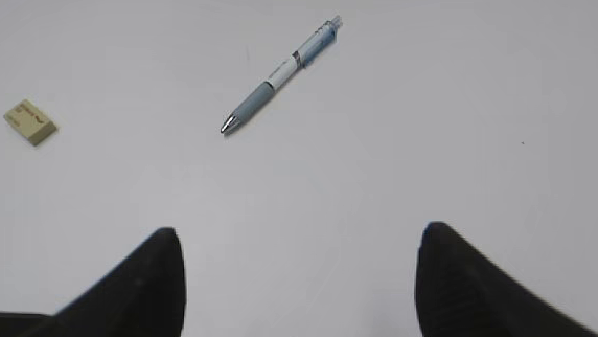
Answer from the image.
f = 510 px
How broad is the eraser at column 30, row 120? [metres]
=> 0.023 m
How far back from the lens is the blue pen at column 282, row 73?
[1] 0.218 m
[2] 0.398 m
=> 2
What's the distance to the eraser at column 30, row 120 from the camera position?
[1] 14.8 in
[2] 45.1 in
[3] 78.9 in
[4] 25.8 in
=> 1
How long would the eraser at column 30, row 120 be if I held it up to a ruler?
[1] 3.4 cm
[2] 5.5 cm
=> 1
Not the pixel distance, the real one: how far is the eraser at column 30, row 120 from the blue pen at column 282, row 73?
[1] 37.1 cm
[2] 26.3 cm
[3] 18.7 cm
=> 3
